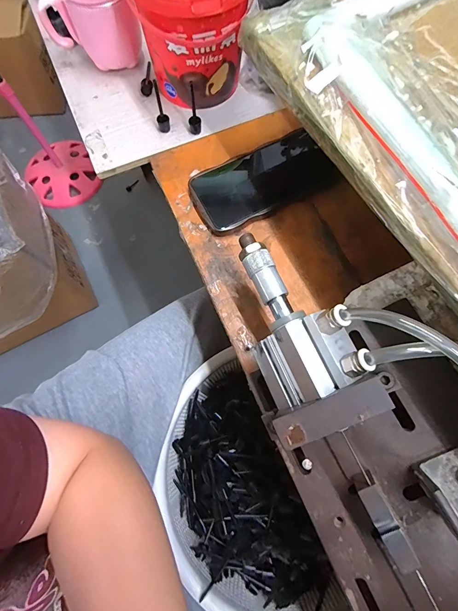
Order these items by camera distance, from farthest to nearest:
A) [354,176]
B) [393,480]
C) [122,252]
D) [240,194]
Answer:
[122,252], [240,194], [393,480], [354,176]

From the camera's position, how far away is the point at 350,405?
0.194 meters

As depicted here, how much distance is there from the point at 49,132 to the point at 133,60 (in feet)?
4.190

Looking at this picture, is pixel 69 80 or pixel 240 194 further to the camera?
pixel 69 80

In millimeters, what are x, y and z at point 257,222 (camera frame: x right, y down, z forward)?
(30, -91, 343)

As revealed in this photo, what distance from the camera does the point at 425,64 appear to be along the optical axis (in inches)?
9.00

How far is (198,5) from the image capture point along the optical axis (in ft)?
0.911

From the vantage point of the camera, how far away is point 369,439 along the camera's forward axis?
25.2 centimetres

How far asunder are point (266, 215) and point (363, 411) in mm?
225

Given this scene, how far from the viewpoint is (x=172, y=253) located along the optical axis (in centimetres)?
114.5

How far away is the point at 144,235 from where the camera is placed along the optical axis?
3.772 feet

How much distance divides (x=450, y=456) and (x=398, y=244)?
0.651 feet

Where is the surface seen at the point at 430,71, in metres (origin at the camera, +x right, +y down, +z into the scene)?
(0.147, -0.172, 0.227)

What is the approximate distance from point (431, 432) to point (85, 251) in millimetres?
1151

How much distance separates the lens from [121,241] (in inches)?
45.17

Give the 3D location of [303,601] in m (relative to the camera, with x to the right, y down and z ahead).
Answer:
(0.095, 0.382, 0.434)

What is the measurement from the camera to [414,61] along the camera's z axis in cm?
22.6

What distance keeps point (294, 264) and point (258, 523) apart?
31.3 centimetres

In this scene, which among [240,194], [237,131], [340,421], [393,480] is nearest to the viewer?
[340,421]

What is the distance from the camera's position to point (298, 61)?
230 millimetres

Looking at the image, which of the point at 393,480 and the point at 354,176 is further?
the point at 393,480

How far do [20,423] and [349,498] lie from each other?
23.7 cm

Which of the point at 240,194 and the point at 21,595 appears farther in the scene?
the point at 240,194
